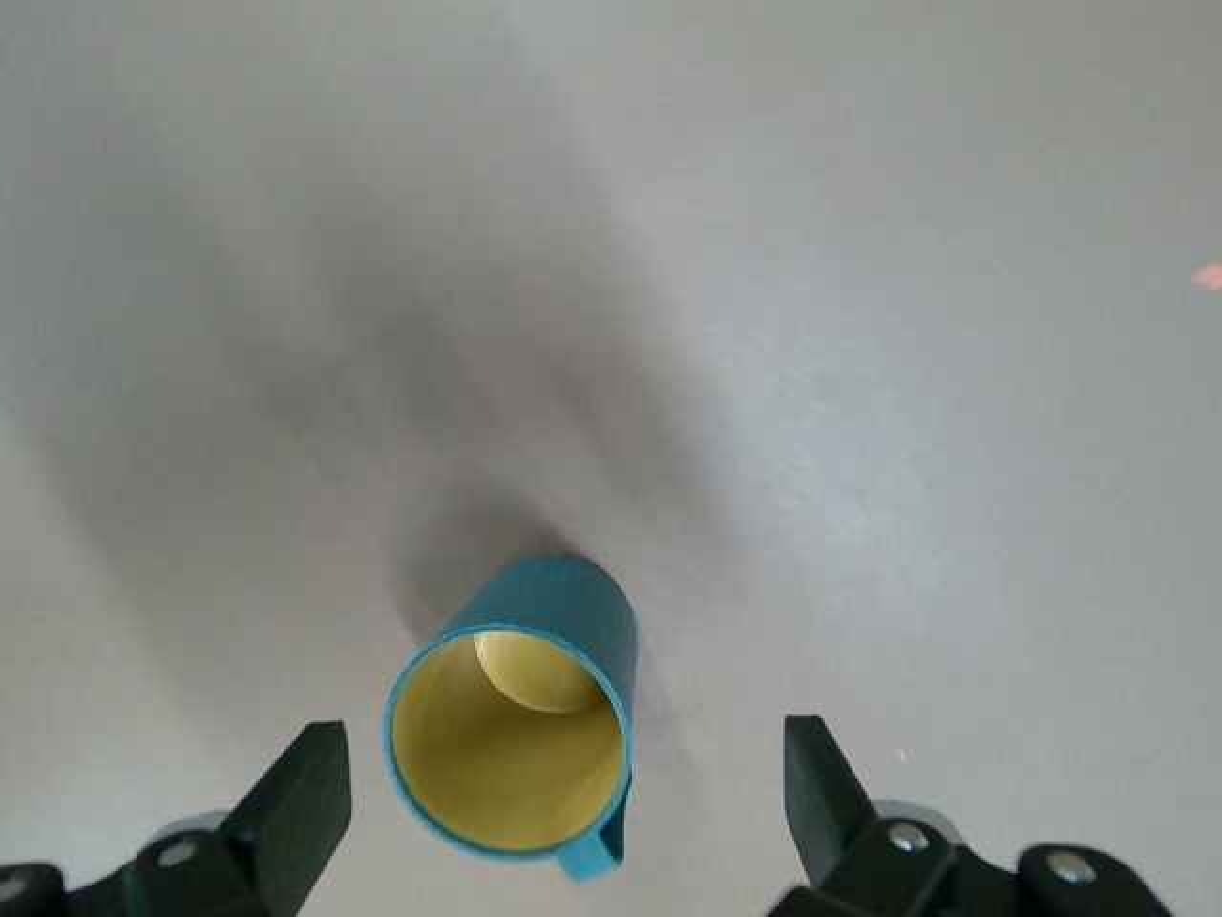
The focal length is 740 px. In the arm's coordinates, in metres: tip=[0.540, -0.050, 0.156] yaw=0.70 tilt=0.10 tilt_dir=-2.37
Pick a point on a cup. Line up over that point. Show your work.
Cup: pixel (508, 767)
Where the gripper would land: (623, 556)
Gap right in the image ~ -0.039 m
Gap up in the image ~ -0.068 m
Image right, in the arm's axes = (cos(yaw), sin(yaw)) = (cos(0.70), sin(0.70)) = (0.765, 0.644)
Image up, in the arm's axes = (-sin(yaw), cos(yaw)) = (-0.644, 0.765)
Move = gap right * image right + gap up * image up = -0.039 * (0.765, 0.644) + (-0.068) * (-0.644, 0.765) = (0.014, -0.077) m
Target = tip + move = (0.540, -0.050) + (0.014, -0.077) = (0.554, -0.127) m
Length of the move = sqrt(0.014**2 + (-0.077)**2) = 0.078 m
Already lined up (within 0.02 m)? 0.078 >= 0.02, so no
